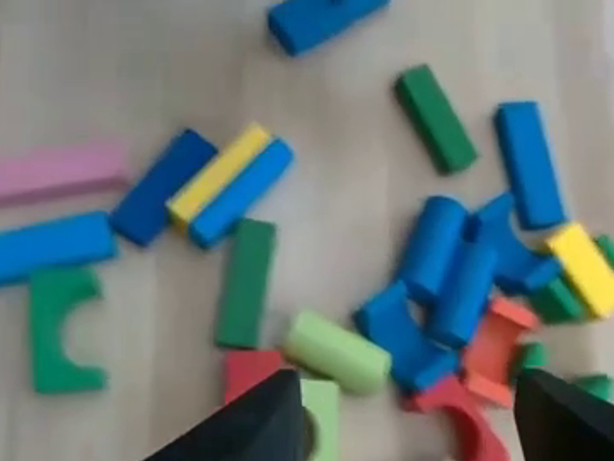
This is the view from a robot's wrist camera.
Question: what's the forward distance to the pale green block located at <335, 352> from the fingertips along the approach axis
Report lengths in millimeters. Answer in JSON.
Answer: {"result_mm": 182}

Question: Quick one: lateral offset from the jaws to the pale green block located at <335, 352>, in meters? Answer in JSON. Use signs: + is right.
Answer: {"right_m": -0.025}

